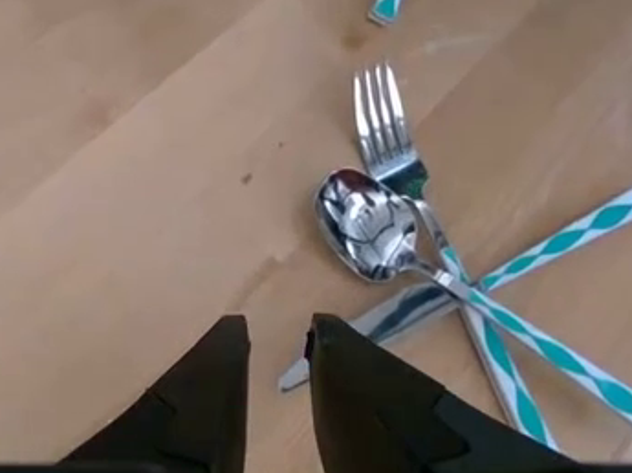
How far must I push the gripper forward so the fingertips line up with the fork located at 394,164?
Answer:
0.176 meters
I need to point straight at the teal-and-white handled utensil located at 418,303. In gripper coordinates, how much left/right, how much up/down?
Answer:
0.075 meters right, then 0.062 meters down
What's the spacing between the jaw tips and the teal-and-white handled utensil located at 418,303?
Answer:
0.177 meters
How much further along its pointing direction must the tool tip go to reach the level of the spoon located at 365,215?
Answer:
0.143 meters
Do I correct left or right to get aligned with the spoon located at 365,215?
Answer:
right
